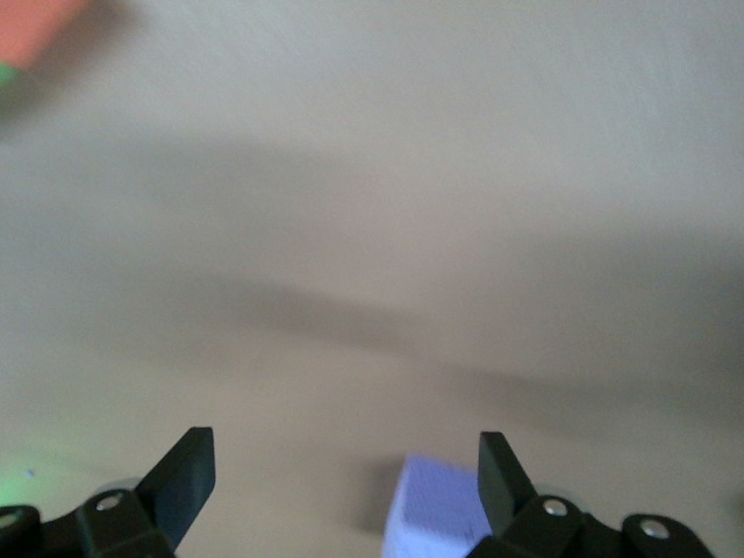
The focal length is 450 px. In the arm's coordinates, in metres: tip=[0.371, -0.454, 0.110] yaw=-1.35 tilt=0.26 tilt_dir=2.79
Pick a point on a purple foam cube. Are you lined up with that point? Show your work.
Purple foam cube: pixel (435, 509)
Going straight down, the gripper lands at: (385, 327)
Gap right in the image ≈ 0.033 m
Gap up in the image ≈ -0.102 m
Image right, in the arm's axes = (cos(yaw), sin(yaw)) = (cos(-1.35), sin(-1.35)) = (0.219, -0.976)
Image up, in the arm's axes = (-sin(yaw), cos(yaw)) = (0.976, 0.219)
Move = gap right · image right + gap up · image up = 0.033 · (0.219, -0.976) + (-0.102) · (0.976, 0.219) = (-0.092, -0.055) m
Goal = tip + move = (0.371, -0.454) + (-0.092, -0.055) = (0.279, -0.509) m
Length of the move = √((-0.092)² + (-0.055)²) = 0.107 m
Lined up (within 0.02 m)? 0.107 ≥ 0.02, so no
